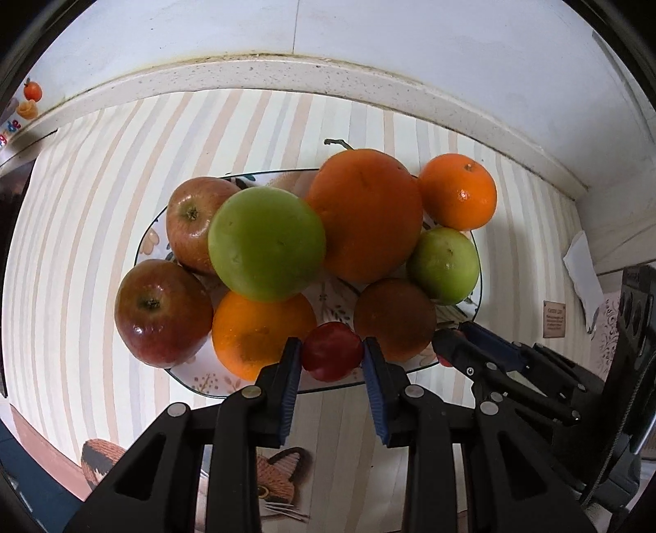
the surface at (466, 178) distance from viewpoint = 144 millimetres
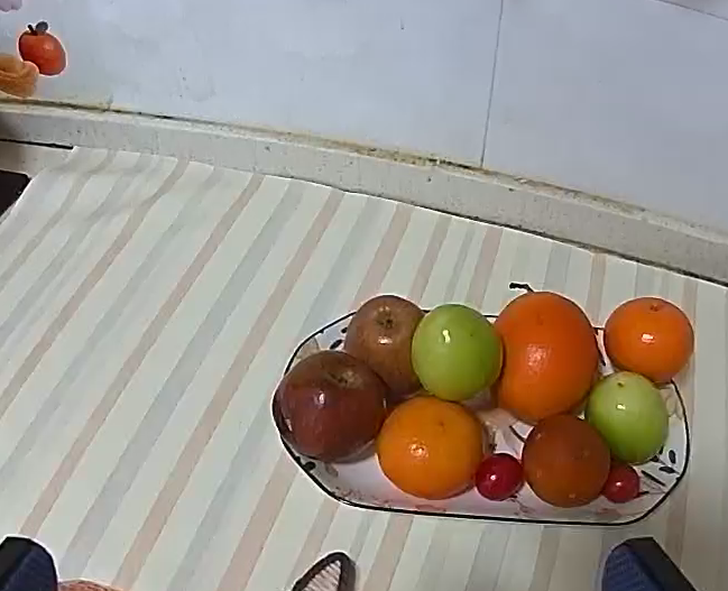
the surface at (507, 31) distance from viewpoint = 484 millimetres
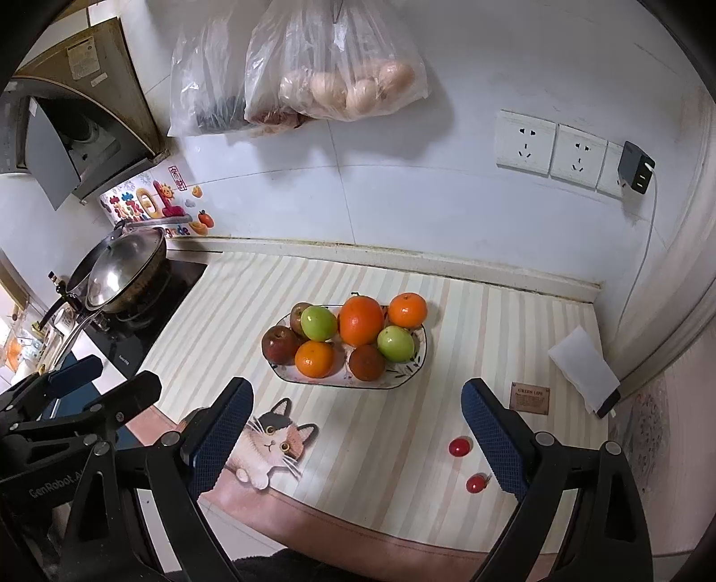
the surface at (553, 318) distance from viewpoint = 443 millimetres
